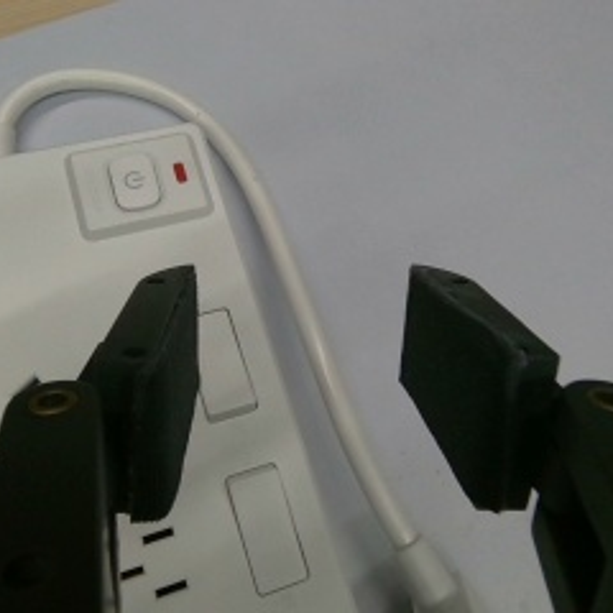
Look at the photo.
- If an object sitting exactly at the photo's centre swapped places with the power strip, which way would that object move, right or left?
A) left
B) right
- A)
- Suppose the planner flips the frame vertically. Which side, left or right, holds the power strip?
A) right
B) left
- B)
